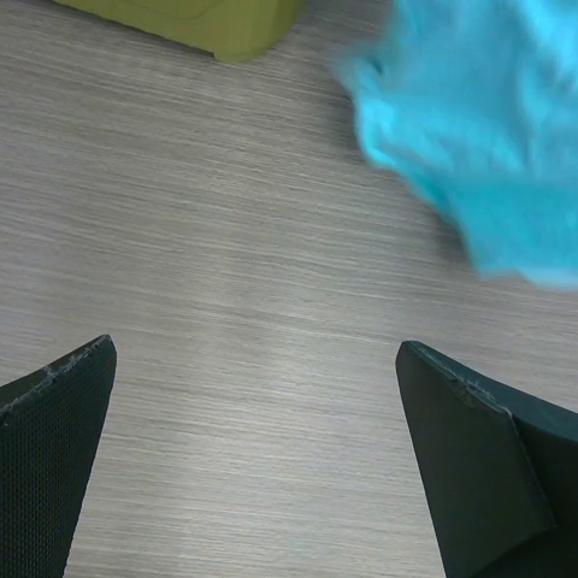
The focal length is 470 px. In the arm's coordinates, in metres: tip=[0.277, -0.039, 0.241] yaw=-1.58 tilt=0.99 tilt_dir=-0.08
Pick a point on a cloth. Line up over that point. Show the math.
Cloth: at (479, 101)
Spot straight below the gripper: (229, 346)
Error right in the picture ~ 0.133 m
Error up in the picture ~ 0.138 m
Picture right, in the arm's axes = (cos(yaw), sin(yaw)) = (cos(-1.58), sin(-1.58)) = (-0.009, -1.000)
Picture up, in the arm's axes = (-sin(yaw), cos(yaw)) = (1.000, -0.009)
Move = error right * picture right + error up * picture up = 0.133 * (-0.009, -1.000) + 0.138 * (1.000, -0.009) = (0.137, -0.134) m
New position = tip + move = (0.277, -0.039) + (0.137, -0.134) = (0.414, -0.173) m
Distance to move = sqrt(0.137**2 + (-0.134)**2) = 0.192 m
Lined up to begin with (within 0.02 m)? 0.192 >= 0.02, so no
